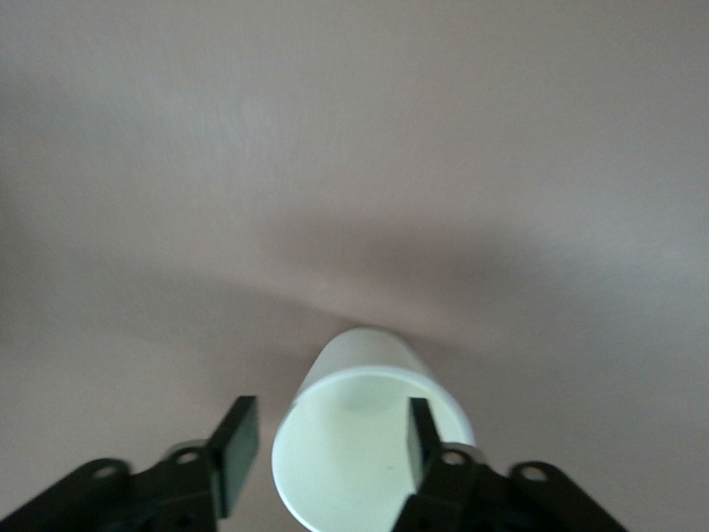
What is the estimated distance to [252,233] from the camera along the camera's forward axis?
23.1cm

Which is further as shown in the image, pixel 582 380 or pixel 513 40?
pixel 582 380

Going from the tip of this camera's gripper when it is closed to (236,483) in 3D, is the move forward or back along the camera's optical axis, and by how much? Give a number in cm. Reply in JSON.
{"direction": "back", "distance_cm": 2.9}

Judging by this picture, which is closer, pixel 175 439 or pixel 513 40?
pixel 513 40

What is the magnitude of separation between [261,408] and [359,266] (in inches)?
3.97

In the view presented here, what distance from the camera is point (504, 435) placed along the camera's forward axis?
0.838ft

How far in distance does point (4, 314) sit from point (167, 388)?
97 millimetres

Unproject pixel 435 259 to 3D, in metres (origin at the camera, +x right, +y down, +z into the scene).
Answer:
(0.043, -0.006, 0.236)

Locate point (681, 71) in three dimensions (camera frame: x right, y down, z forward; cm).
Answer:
(16.8, -10.3, 22.1)

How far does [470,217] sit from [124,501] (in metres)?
0.193

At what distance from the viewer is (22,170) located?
0.730ft

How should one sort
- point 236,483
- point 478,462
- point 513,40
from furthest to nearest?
point 513,40 > point 236,483 > point 478,462

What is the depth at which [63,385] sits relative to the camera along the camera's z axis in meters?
0.244

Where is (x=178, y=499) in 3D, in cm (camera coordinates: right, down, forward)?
(-3.8, 4.9, 9.1)

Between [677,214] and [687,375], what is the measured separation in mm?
96

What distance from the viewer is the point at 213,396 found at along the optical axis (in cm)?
24.7

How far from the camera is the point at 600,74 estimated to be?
220mm

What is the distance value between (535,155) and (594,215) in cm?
4.7

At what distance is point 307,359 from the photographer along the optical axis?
0.800 feet

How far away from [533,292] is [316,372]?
134mm

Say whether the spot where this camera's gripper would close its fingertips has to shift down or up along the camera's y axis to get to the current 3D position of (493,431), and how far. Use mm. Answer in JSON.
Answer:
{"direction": "down", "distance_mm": 34}

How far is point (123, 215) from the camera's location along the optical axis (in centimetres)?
22.8

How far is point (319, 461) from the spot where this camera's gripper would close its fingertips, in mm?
36

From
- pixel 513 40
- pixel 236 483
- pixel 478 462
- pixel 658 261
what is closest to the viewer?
pixel 478 462

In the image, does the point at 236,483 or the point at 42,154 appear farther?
the point at 42,154

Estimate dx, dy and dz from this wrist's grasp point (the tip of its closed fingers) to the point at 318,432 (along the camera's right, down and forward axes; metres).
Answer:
(-0.009, 0.017, 0.046)

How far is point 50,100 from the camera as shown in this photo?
21.7 centimetres
